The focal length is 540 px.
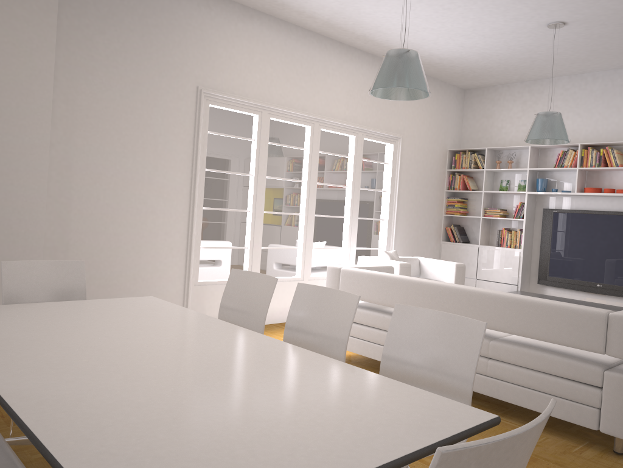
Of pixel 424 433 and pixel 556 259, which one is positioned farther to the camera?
pixel 556 259

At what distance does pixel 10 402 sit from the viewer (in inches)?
61.4

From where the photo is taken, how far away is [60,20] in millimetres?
4548

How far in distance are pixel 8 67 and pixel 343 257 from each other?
439 cm

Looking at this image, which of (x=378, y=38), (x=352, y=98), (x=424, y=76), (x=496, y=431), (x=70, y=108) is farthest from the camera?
(x=352, y=98)

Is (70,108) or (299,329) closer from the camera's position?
(299,329)

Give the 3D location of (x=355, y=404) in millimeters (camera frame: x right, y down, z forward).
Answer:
(142, 585, 1741)

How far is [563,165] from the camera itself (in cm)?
732

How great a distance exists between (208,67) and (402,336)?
157 inches

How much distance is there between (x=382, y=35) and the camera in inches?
254

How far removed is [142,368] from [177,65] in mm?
3992

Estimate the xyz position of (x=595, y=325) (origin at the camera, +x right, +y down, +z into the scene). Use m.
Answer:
(1.74, 0.63, 3.30)

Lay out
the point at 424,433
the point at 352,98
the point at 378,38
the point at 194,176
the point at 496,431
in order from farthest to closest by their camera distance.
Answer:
the point at 352,98
the point at 378,38
the point at 194,176
the point at 496,431
the point at 424,433

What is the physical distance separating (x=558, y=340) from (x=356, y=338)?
1.76m

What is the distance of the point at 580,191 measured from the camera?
23.6 ft

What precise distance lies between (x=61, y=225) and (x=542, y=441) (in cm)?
405

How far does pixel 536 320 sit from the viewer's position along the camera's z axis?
3571mm

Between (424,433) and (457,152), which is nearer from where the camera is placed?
(424,433)

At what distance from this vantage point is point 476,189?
27.5 feet

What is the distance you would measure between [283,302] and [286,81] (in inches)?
102

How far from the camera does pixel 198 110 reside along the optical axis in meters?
5.47

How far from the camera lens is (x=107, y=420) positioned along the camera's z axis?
1.48 meters

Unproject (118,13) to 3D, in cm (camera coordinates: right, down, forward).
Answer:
(-174, -189, 488)
